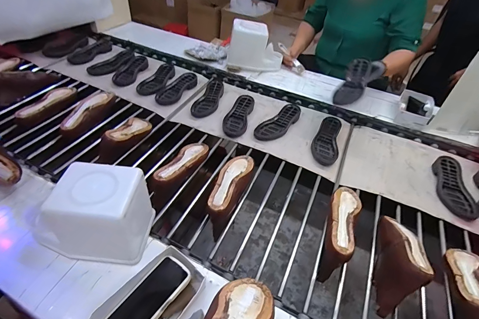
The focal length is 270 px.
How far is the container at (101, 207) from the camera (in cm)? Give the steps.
Endpoints: (35, 217), (154, 216)
Real size ≈ 24.7 cm
Size in pixels = √((154 - 35)² + (217 - 216)²) = 119 px
Distance from the camera = focal length · real size / size in pixels = 270 · 24.7 / 119 = 56.0 cm
